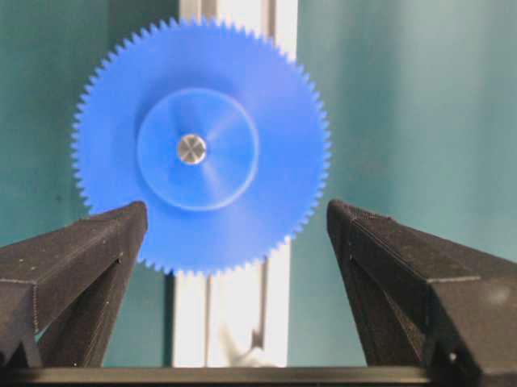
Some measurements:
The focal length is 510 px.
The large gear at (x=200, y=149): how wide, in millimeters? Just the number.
116
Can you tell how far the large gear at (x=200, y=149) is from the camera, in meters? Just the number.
0.211
